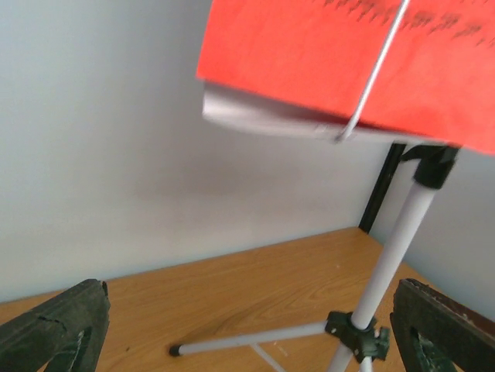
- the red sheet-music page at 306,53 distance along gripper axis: 0.088m
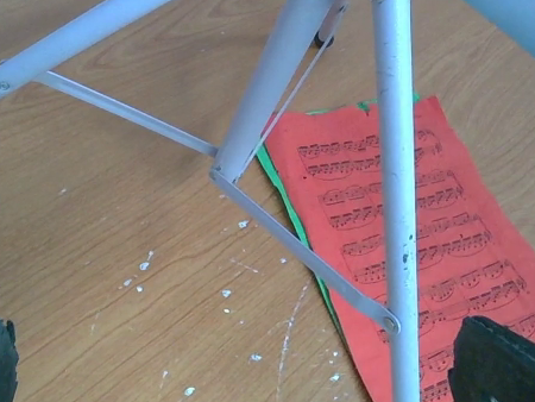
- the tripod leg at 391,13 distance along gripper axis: 0.102m
